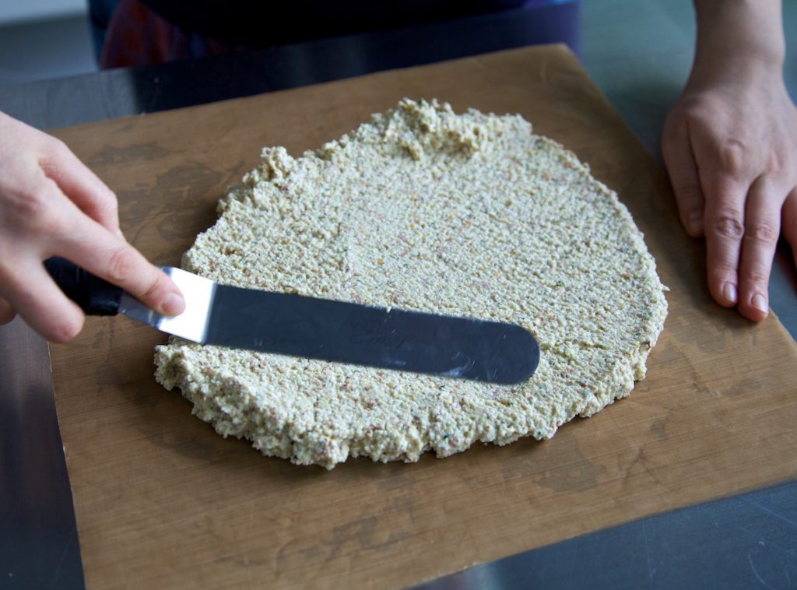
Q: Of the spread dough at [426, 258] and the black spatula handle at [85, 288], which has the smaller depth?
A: the black spatula handle
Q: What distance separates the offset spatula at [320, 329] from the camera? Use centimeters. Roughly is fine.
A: 70 centimeters
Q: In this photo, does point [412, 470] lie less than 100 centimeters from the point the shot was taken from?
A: yes
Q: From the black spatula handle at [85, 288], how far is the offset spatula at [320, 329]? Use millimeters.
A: 130 millimeters
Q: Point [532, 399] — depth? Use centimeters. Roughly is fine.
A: 70 centimeters
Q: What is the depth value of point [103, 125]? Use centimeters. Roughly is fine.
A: 87 centimeters
